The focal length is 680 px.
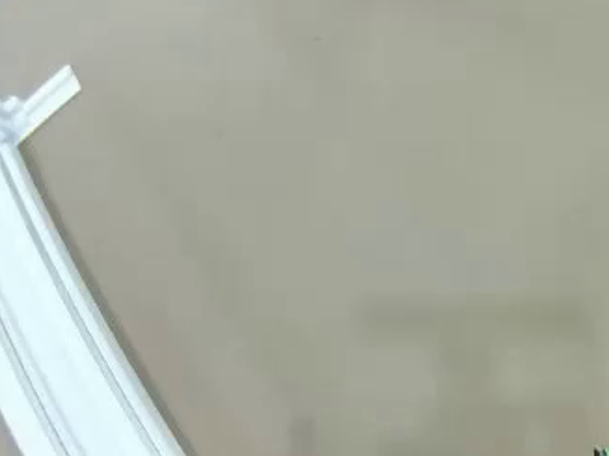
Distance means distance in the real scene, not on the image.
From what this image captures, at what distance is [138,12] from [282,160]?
0.357 feet

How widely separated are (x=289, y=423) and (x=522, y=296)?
99 millimetres

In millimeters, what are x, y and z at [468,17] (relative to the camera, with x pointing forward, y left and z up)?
(262, -65, 87)

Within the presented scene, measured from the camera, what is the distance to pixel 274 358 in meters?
0.26

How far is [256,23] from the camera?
0.29 m

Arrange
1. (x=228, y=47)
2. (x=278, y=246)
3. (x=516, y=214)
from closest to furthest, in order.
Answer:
1. (x=516, y=214)
2. (x=278, y=246)
3. (x=228, y=47)

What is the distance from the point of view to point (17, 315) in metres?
0.28

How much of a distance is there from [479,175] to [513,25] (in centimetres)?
6.6

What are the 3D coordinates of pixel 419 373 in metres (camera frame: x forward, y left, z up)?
(0.240, -0.042, -0.053)

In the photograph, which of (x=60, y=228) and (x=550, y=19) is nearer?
(x=550, y=19)

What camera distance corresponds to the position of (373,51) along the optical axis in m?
0.27

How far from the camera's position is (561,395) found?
0.23 m

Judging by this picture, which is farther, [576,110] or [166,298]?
[166,298]

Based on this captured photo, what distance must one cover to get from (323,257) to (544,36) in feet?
0.41

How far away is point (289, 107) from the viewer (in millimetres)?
274

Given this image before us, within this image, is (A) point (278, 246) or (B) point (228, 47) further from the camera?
(B) point (228, 47)

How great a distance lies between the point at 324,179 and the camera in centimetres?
26.4

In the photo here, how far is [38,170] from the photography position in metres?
0.30

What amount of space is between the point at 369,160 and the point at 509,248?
0.208 ft

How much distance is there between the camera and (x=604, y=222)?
0.765 ft

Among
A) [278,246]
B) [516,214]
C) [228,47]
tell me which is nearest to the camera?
[516,214]

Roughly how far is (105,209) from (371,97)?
123mm

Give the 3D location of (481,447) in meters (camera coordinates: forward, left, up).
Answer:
(0.229, -0.063, -0.079)
